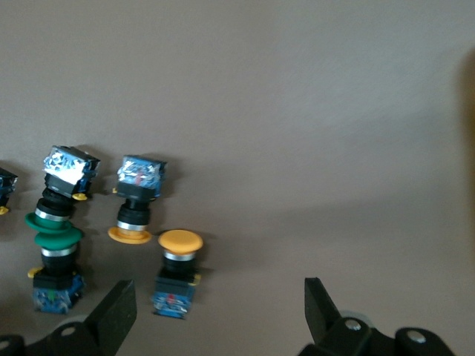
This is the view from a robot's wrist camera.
**What left-right shift would put the TCP in line with the yellow button at x=179, y=241?
(A) 44 millimetres to the right (B) 44 millimetres to the left**
(B) 44 millimetres to the left

**fingertips to the yellow button at x=179, y=241, forward component along the approach axis only?
(A) 27 millimetres (B) 53 millimetres (C) 103 millimetres**
(C) 103 millimetres

